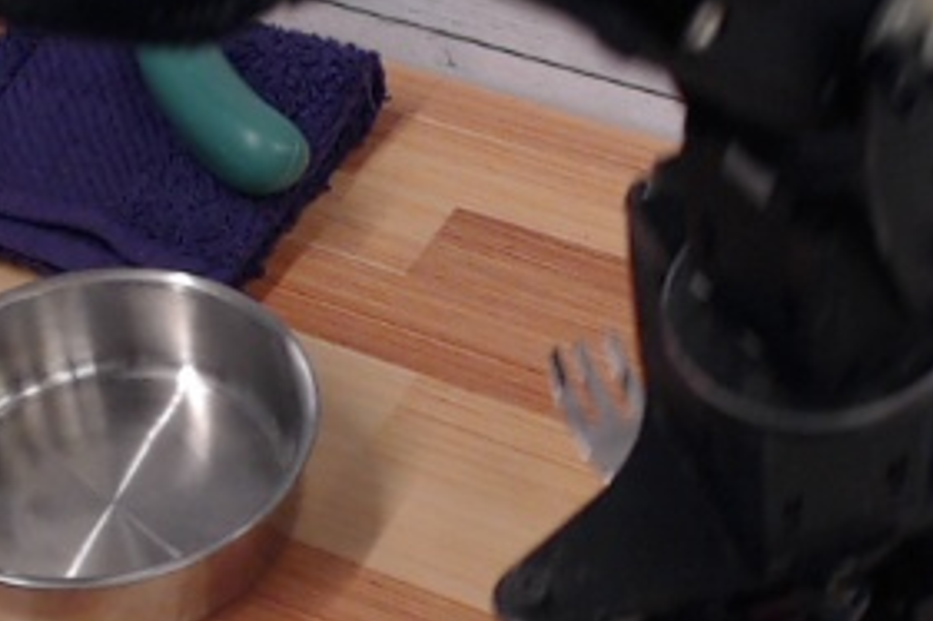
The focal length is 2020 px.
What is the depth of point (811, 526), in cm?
29.4
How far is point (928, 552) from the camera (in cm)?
31.9
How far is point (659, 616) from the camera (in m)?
0.316
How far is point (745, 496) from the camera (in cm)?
29.0
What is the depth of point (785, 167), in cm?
24.2
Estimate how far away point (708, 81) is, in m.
0.197
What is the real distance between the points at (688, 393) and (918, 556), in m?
0.049
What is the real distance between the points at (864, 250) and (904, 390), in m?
0.025
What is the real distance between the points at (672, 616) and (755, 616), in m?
0.017
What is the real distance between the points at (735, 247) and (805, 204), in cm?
2.2
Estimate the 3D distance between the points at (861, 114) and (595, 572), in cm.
10.7
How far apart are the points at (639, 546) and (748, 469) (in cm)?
3.0
